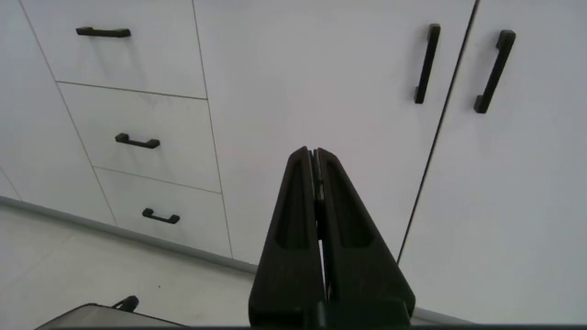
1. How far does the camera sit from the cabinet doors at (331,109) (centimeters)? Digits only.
49.8
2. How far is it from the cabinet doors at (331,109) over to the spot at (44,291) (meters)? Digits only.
0.949
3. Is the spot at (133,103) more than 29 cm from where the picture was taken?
yes
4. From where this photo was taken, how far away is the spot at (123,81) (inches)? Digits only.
23.3
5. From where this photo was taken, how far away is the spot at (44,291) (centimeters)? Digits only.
84.2
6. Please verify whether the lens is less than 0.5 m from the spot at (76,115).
no
